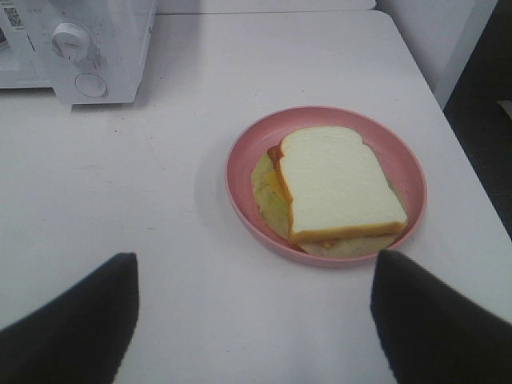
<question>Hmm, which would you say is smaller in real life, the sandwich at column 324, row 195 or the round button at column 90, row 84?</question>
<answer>round button</answer>
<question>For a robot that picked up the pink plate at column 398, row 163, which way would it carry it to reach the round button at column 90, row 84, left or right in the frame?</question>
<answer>left</answer>
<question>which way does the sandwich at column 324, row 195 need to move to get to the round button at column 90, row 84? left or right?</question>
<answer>left</answer>
